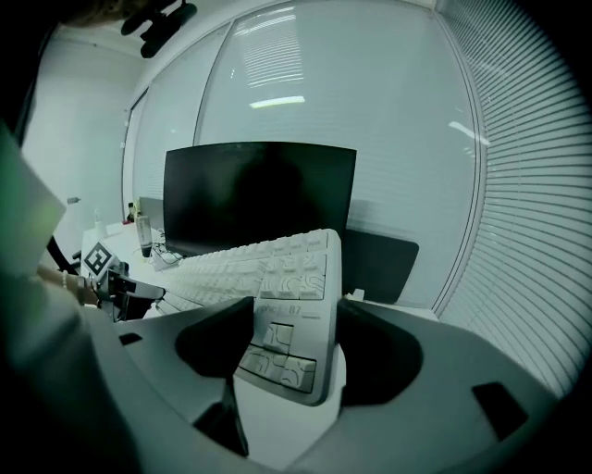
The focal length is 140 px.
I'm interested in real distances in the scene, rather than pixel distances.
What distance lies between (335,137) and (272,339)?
54.6 cm

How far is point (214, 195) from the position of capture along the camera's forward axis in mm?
373

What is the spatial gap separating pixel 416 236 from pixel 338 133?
45.4cm

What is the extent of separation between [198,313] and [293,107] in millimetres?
641

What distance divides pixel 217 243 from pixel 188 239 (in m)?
0.130

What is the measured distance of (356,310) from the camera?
2.60 inches

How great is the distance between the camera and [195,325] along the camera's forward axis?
0.044 metres

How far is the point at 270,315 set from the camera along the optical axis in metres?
0.088

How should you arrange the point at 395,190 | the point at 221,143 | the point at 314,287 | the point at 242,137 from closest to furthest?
the point at 314,287 → the point at 221,143 → the point at 395,190 → the point at 242,137

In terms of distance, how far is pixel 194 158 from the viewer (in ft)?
1.168

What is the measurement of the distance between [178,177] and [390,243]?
73.4 cm

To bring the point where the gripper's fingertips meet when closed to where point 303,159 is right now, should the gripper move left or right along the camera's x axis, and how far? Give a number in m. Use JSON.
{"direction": "right", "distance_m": 0.027}

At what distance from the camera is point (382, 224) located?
1.442ft

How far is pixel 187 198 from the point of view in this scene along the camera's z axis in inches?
15.16

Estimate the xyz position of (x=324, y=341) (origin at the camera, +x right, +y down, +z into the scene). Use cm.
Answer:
(1.6, 6.3, 6.8)

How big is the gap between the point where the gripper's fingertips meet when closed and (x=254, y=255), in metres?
0.045

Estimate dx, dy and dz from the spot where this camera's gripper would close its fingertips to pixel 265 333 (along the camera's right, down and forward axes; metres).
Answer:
(-0.013, 0.016, -0.026)

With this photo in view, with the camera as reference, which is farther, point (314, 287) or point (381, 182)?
point (381, 182)

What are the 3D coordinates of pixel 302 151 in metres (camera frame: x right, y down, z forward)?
(0.018, -0.205, 0.327)

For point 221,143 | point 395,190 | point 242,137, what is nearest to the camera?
point 221,143

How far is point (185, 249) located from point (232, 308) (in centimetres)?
50.7

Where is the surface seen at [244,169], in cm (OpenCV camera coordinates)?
(-13.9, -16.8, 35.0)

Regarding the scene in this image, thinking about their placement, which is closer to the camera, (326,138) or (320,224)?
(320,224)

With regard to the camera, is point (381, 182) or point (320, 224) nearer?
point (320, 224)

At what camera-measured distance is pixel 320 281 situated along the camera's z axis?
93mm

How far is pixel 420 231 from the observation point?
397 mm

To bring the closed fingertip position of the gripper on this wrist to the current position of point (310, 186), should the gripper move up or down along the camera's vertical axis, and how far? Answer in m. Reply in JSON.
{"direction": "up", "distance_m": 0.167}
